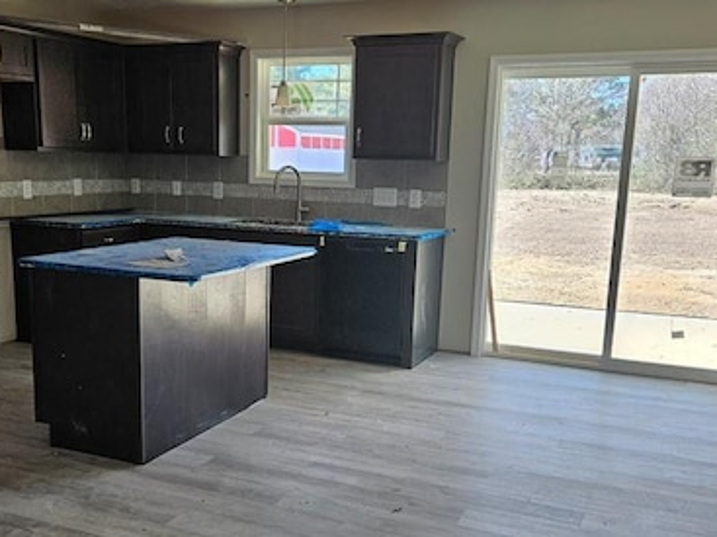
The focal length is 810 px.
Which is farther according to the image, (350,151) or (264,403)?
(350,151)

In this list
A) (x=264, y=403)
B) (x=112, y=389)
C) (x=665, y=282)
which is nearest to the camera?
(x=112, y=389)

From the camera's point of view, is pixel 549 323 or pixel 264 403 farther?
pixel 549 323

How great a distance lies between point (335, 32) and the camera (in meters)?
6.23

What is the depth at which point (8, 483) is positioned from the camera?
3.33 meters

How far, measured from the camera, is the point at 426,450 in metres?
3.98

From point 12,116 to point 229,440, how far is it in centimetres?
327

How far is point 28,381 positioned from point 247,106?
2.84 m

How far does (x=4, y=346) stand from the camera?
580 cm

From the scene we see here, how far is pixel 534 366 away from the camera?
579 cm

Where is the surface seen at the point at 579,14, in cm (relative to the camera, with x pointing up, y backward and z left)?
(164, -557, -143)

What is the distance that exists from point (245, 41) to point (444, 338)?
2804 millimetres

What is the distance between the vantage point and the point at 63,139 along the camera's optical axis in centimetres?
600

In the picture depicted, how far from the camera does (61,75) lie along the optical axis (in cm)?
594

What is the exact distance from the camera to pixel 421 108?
5.73 m

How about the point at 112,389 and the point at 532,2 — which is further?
the point at 532,2

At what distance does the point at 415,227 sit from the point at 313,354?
3.92 ft

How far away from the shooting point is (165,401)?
3753 mm

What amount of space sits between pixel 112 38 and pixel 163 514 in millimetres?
4678

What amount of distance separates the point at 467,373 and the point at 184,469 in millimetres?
2459

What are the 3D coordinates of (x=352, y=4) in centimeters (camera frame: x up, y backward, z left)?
(192, -616, 5)

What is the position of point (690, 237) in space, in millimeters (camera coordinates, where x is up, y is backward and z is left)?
(191, -5512, -2166)

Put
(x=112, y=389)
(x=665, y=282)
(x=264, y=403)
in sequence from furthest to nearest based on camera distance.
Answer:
1. (x=665, y=282)
2. (x=264, y=403)
3. (x=112, y=389)
